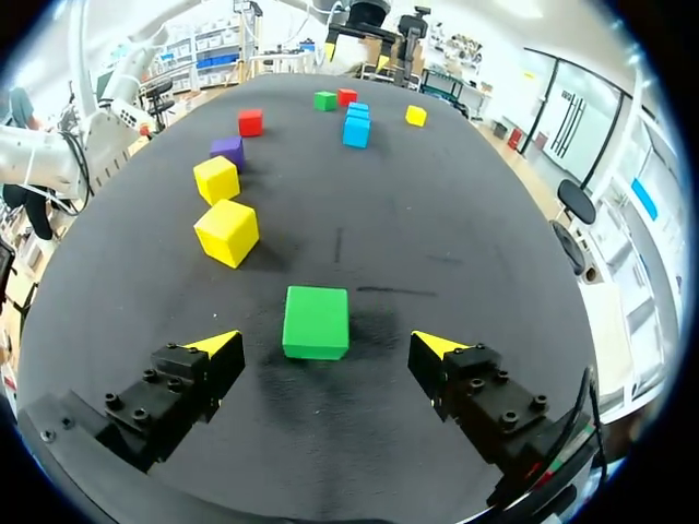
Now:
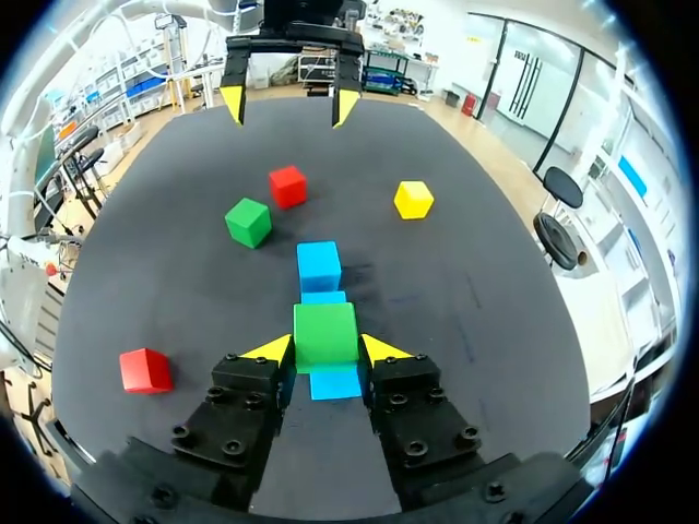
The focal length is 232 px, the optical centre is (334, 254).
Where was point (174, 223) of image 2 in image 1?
[277, 101]
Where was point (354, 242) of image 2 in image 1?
[378, 120]
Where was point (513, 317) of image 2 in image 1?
[478, 173]
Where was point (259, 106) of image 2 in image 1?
[332, 77]
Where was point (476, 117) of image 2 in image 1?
[520, 151]
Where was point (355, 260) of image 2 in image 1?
[377, 124]
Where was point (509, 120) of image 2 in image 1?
[551, 161]
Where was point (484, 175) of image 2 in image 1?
[479, 135]
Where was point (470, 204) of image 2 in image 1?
[459, 135]
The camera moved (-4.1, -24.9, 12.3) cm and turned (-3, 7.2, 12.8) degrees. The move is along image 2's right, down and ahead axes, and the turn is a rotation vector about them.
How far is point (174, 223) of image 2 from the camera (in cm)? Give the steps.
In image 1: (277, 101)
Lens distortion: too large to triangulate
Depth ≈ 21.7 cm
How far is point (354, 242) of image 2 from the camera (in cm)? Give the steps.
In image 1: (378, 120)
Lens distortion: too large to triangulate
Depth ≈ 22.1 cm
